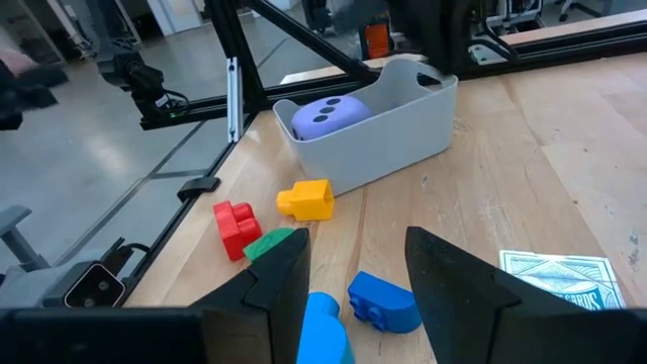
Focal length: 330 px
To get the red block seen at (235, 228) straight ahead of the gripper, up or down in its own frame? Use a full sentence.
For pointing at the red block seen at (235, 228), the required vertical shift in the end effector's frame is down.
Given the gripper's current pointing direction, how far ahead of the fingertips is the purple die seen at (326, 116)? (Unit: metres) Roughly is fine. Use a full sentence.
The forward offset of the purple die seen at (326, 116) from the gripper's fingertips along the tool axis is 0.26 metres.
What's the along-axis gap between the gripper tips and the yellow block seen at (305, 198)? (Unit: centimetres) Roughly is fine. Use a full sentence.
Ignoring sideways offset, the yellow block seen at (305, 198) is ahead of the fingertips along the tool axis by 21 centimetres.
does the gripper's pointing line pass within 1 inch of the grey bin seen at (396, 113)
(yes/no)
No
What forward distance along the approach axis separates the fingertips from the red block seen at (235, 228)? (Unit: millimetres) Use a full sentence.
Only counting the approach direction, the red block seen at (235, 228) is forward of the fingertip plane by 190 millimetres.
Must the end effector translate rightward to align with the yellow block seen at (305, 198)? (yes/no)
No
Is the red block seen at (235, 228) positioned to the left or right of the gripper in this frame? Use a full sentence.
The lateral correction needed for the red block seen at (235, 228) is to the left.
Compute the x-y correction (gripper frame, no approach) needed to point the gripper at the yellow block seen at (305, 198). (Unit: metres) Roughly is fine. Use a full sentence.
Aligning the claw with the yellow block seen at (305, 198) in the tool frame takes 0.03 metres to the left and 0.08 metres down.
